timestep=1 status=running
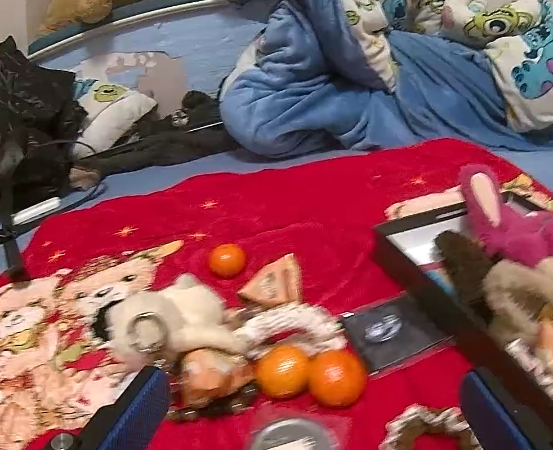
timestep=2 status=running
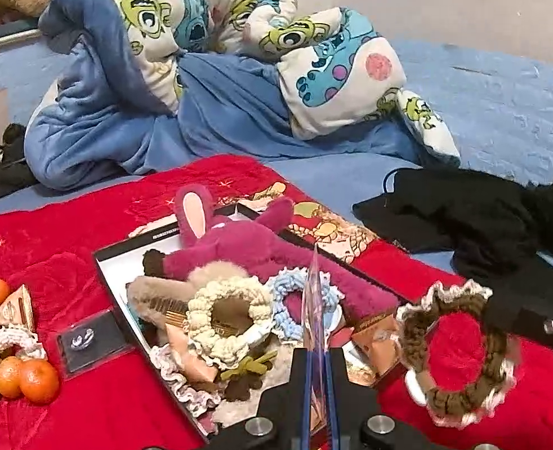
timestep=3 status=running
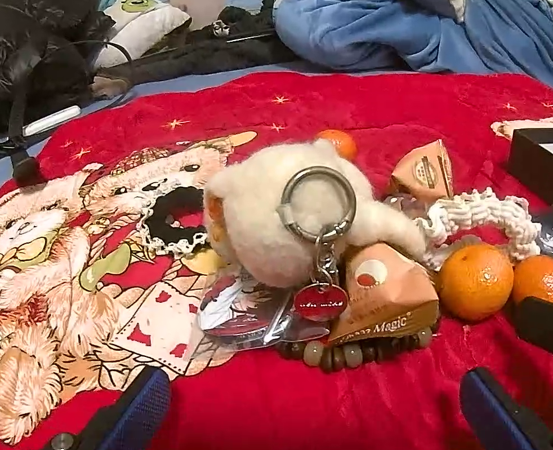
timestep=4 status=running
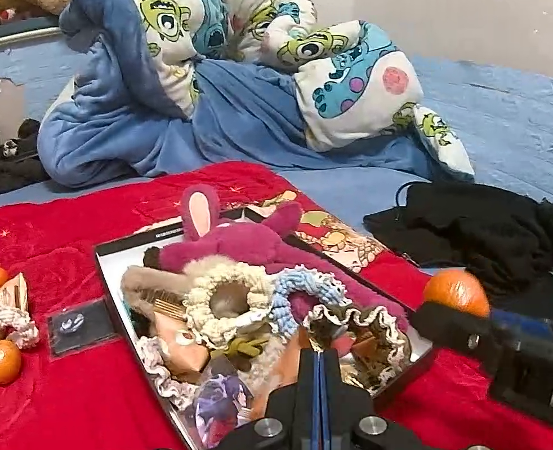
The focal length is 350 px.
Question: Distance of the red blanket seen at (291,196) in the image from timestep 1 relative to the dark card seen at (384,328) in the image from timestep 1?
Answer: 30.5 cm.

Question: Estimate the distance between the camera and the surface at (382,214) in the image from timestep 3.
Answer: 13.6 cm.

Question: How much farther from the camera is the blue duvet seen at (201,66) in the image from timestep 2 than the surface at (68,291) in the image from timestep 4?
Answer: 51.6 cm.

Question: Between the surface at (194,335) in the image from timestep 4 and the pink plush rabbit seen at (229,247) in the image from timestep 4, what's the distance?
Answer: 9.9 cm.

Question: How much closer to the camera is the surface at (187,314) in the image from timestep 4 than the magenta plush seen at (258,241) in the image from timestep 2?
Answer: 9.4 cm.

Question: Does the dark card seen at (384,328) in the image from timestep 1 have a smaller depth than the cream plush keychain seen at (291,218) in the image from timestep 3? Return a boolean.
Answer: False

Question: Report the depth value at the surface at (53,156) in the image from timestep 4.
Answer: 65.9 cm.

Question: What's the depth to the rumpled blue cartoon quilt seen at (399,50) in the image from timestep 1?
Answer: 76.4 cm.

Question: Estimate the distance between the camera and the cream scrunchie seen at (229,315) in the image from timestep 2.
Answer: 24.8 cm.

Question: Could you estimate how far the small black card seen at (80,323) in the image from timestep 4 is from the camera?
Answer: 28.6 cm.

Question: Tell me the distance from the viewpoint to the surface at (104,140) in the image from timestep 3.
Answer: 37.5 cm.

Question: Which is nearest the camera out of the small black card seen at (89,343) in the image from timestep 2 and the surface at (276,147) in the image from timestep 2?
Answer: The small black card seen at (89,343) in the image from timestep 2.

